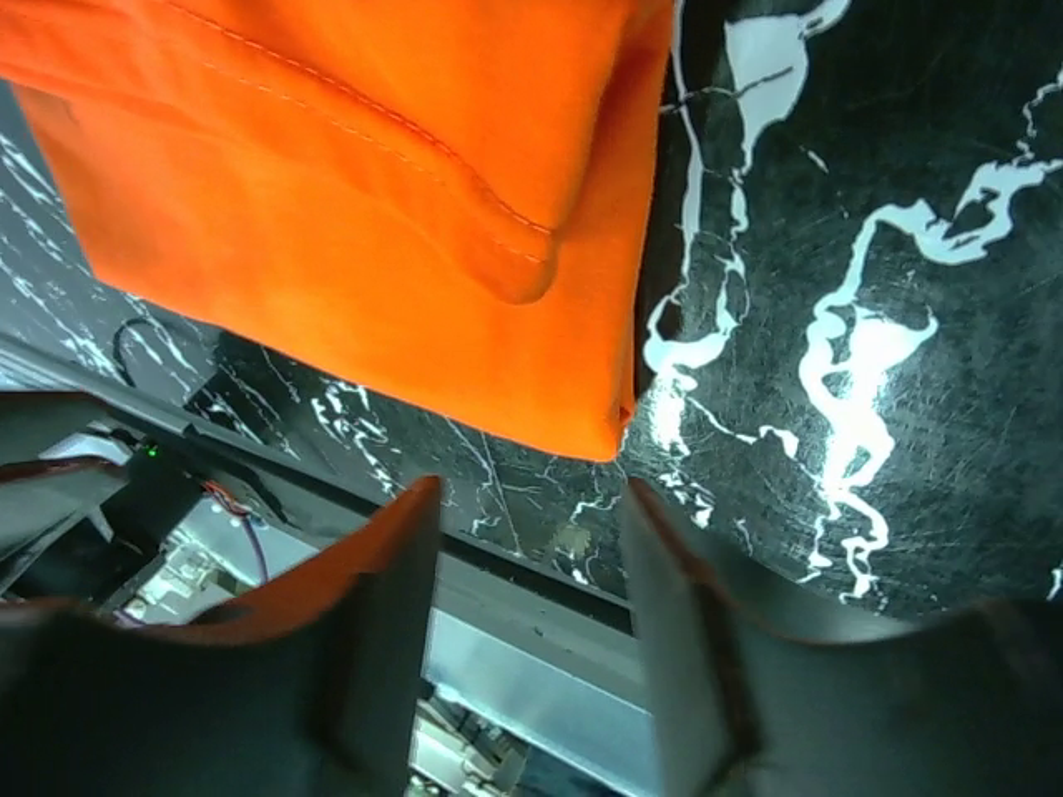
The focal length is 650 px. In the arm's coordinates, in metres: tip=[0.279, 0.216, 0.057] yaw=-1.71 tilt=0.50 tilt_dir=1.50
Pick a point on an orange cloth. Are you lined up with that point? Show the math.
Orange cloth: pixel (389, 190)
Spot straight below the gripper: (581, 410)
Error right in the picture ≈ -0.038 m
Error up in the picture ≈ 0.058 m
Picture right, in the arm's axes = (cos(yaw), sin(yaw)) = (cos(-1.71), sin(-1.71)) = (-0.139, -0.990)
Picture up, in the arm's axes = (-sin(yaw), cos(yaw)) = (0.990, -0.139)
Move = error right × picture right + error up × picture up = -0.038 × (-0.139, -0.990) + 0.058 × (0.990, -0.139) = (0.063, 0.030) m
Goal = tip + move = (0.279, 0.216) + (0.063, 0.030) = (0.342, 0.246) m
Length of the move = √(0.063² + 0.030²) = 0.070 m
Lined up (within 0.02 m)? 0.070 ≥ 0.02, so no
